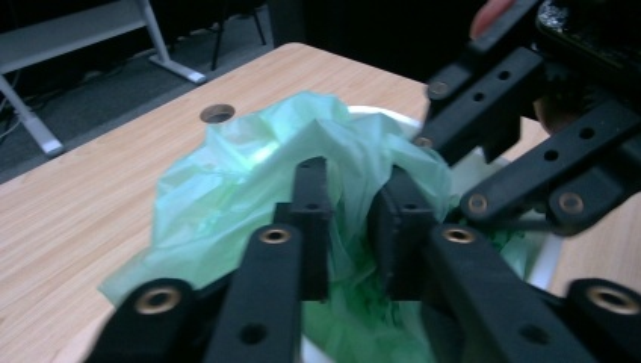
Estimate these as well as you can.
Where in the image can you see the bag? (229, 173)
